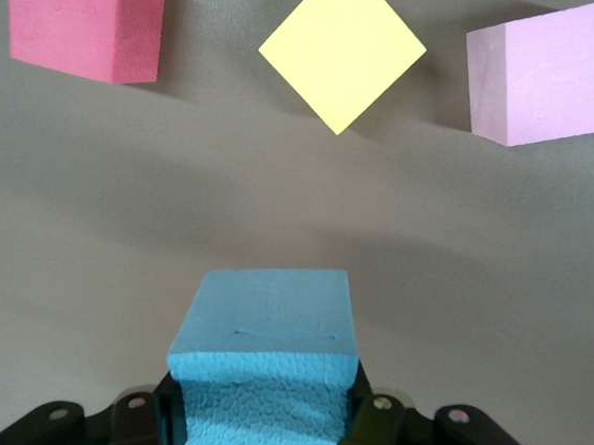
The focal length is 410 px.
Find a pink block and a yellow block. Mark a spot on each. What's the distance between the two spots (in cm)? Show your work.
Pink block: at (550, 75), depth ≈ 20.4 cm
Yellow block: at (342, 45), depth ≈ 20.4 cm
Gap in the image plane ≈ 10.5 cm
Depth gap = 20.4 − 20.4 = 0.0 cm
Straight-line distance = √(gap in the image plane² + depth gap²) = √(10.5² + 0.0²) = 10.5 cm
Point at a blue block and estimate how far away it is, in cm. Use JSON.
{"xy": [263, 355], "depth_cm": 12.1}
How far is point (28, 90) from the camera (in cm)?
28.8
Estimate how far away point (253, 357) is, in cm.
12.1
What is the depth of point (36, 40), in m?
0.220
